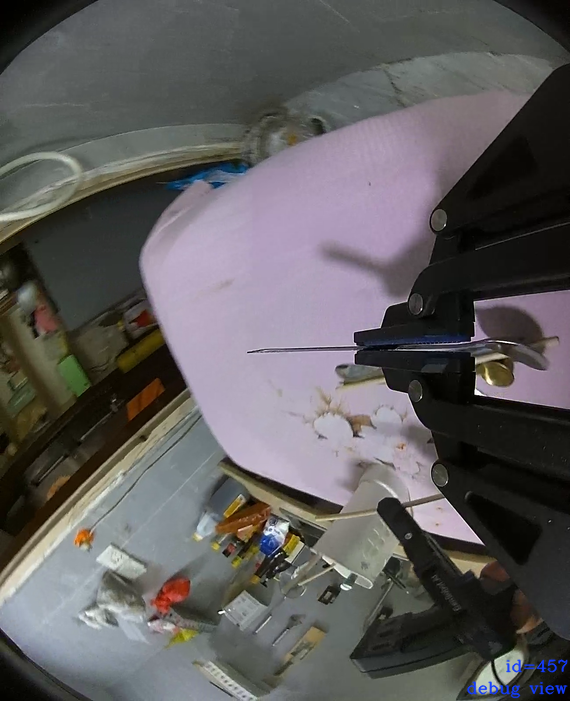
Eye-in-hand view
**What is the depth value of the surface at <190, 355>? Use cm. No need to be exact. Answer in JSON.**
{"estimate_cm": 40}

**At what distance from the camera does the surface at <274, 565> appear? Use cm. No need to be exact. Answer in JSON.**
{"estimate_cm": 78}

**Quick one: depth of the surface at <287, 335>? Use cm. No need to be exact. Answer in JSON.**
{"estimate_cm": 25}

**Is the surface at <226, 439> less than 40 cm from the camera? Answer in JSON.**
{"estimate": false}

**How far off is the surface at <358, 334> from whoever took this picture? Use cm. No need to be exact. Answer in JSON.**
{"estimate_cm": 12}

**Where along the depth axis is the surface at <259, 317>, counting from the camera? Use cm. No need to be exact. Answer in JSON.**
{"estimate_cm": 25}

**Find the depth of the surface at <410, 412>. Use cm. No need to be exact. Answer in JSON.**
{"estimate_cm": 22}

